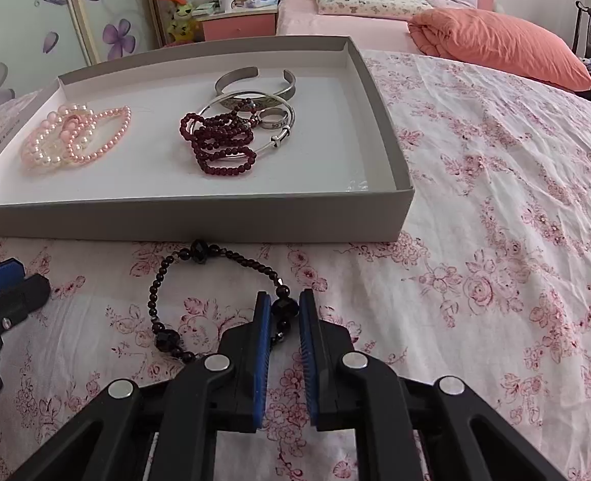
Q1. Give the 3D distance separating the surface at (389, 10) and the surface at (147, 135).
(a) 1628 millimeters
(b) 998 millimeters
A1. a

Q2. How far apart, point to point, are the surface at (544, 199) and the surface at (390, 1)?
(a) 3066 millimeters
(b) 1675 millimeters
A2. b

Q3. Camera-to-surface at (447, 83) range?
(a) 153 millimeters
(b) 255 millimeters
A3. b

